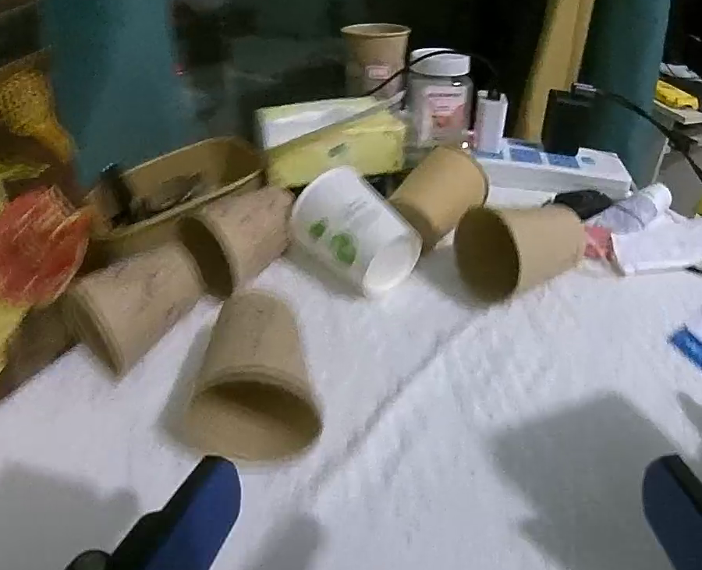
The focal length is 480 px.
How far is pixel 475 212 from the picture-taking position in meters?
0.34

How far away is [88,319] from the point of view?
309 millimetres

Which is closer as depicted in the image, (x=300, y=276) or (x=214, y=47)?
(x=300, y=276)

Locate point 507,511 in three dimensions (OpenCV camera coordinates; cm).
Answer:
(8.1, 12.2, 22.6)

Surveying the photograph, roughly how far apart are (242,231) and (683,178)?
153.2 centimetres

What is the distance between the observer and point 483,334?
32.7 cm

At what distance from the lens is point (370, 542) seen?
22.1cm

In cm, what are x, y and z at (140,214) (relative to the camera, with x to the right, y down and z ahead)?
(-19.3, -6.5, 40.4)

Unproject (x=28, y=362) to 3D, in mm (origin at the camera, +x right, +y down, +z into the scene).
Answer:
(-252, 52, 305)

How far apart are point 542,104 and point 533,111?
26mm

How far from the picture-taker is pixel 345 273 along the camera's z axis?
35.5 cm

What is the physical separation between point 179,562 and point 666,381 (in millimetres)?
326

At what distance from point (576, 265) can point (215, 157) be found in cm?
36.3

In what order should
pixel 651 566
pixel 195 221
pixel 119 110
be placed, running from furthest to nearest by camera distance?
pixel 119 110, pixel 195 221, pixel 651 566

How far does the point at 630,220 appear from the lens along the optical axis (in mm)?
405

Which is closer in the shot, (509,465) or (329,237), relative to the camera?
(509,465)

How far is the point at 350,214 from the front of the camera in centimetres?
34.7

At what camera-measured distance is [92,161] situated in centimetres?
38.6

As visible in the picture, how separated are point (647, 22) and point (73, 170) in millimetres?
973

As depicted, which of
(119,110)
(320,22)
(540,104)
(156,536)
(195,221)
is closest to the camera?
(156,536)

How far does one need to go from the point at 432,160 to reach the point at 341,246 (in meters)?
0.12

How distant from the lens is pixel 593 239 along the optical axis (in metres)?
0.39

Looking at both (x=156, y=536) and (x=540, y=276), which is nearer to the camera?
(x=156, y=536)
